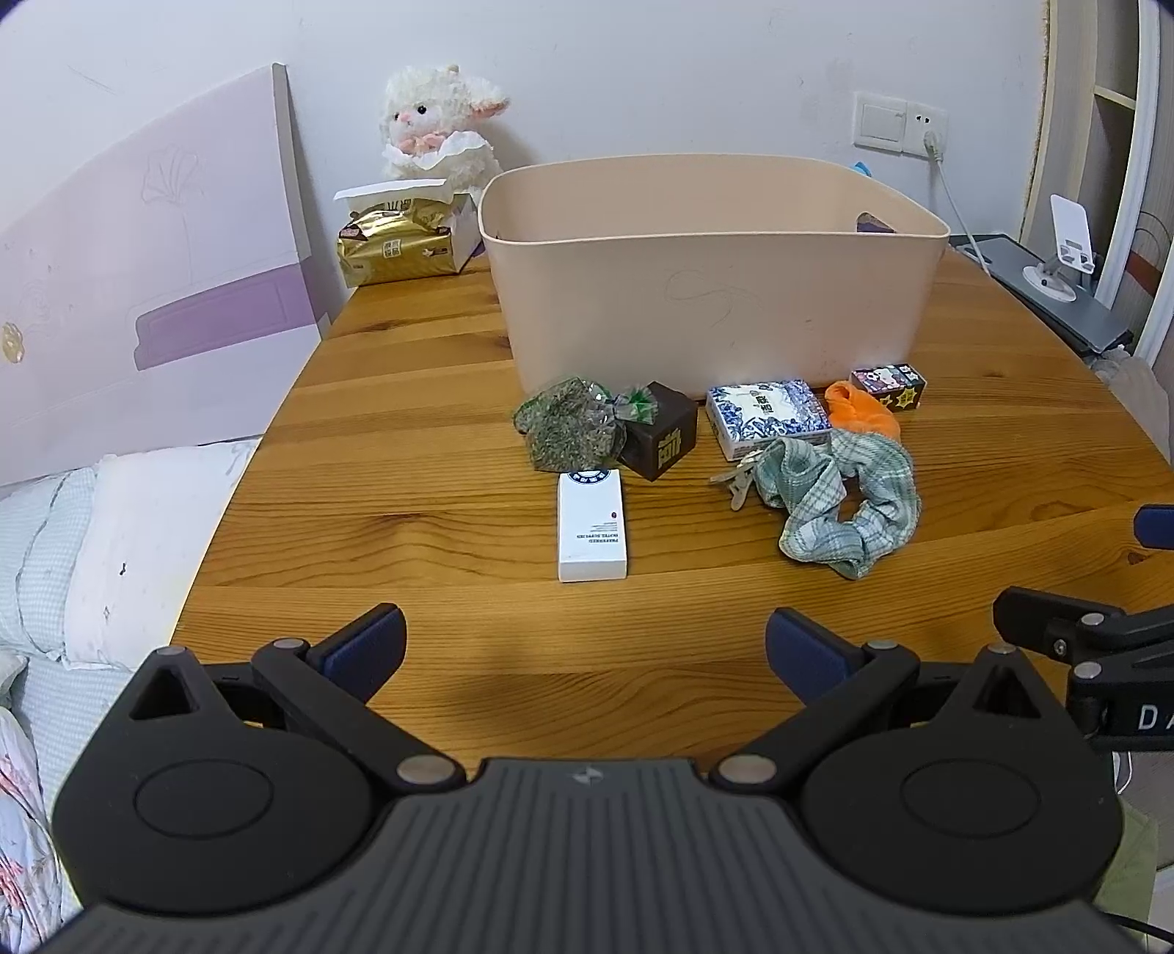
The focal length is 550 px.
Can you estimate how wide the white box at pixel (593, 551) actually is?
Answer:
1.2 in
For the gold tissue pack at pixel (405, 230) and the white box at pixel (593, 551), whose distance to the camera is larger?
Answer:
The gold tissue pack
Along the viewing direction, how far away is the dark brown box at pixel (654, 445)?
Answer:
10.7 in
